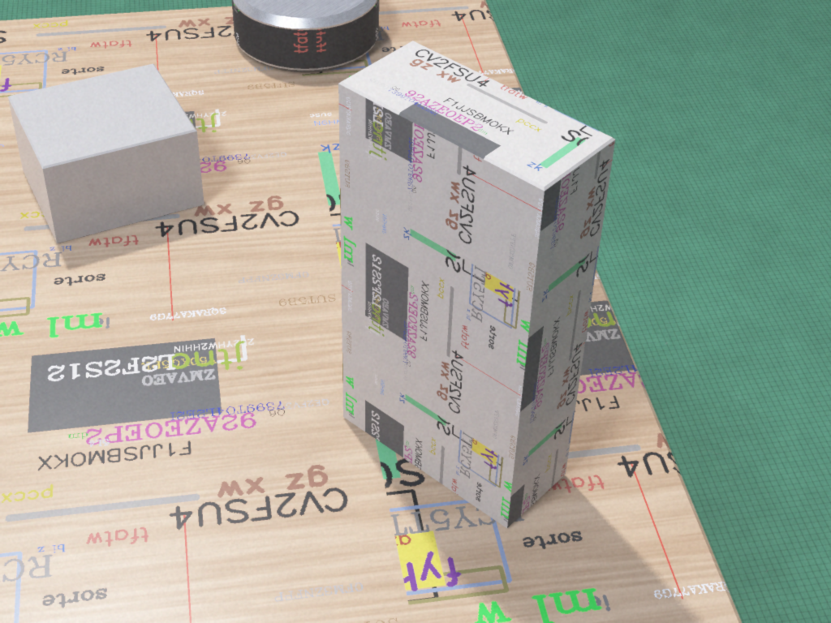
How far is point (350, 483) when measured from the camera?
558mm

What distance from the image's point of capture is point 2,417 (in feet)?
1.903

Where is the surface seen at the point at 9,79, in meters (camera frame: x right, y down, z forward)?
(-0.228, -0.131, 0.772)

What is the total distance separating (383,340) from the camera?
53.4cm

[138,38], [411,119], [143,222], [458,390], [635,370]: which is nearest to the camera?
[411,119]

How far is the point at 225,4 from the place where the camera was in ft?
8.432

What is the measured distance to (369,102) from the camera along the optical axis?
1.531 ft

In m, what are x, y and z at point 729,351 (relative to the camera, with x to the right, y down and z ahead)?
(0.434, 0.056, 1.903)

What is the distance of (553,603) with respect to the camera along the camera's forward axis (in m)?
0.517

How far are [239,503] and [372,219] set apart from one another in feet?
0.435

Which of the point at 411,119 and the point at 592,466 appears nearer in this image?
the point at 411,119

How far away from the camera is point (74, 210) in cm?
65.7

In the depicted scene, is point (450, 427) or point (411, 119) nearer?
point (411, 119)

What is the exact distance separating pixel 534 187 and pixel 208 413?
0.701 feet

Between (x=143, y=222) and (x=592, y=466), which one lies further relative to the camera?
(x=143, y=222)

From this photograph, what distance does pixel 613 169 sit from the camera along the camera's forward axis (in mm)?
2212

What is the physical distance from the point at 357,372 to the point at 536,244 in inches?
5.42

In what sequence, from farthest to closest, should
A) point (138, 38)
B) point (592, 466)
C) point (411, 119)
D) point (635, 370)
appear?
1. point (138, 38)
2. point (635, 370)
3. point (592, 466)
4. point (411, 119)

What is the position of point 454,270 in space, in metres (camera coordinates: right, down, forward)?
(0.014, -0.014, 0.482)

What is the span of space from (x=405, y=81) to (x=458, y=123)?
0.031 metres

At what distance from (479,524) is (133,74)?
30.4 cm

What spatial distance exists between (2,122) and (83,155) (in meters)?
0.122

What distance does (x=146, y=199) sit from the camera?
67.2cm
